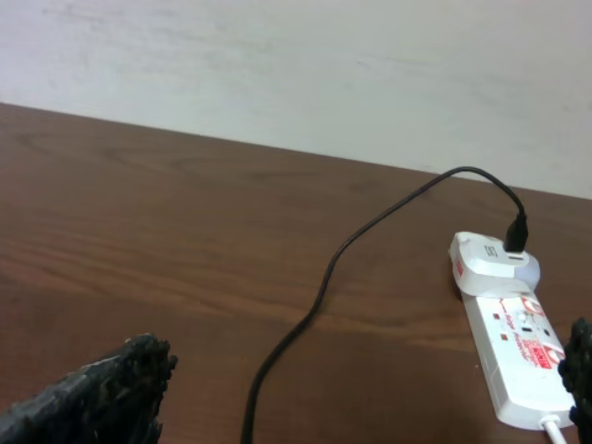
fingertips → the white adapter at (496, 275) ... 26.9 cm
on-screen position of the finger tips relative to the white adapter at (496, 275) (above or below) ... below
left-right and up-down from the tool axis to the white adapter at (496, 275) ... 11.8 cm to the right and 11.1 cm down
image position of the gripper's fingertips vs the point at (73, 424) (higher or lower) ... higher
